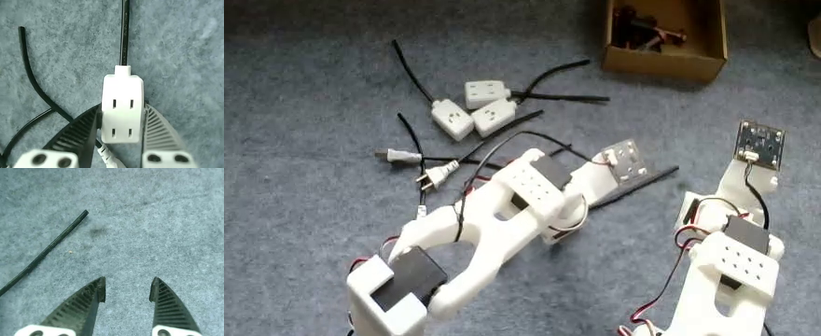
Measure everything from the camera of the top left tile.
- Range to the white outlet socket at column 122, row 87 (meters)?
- 0.111 m
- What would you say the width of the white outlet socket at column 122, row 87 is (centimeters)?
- 3.0 cm
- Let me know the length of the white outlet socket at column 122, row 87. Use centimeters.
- 5.7 cm
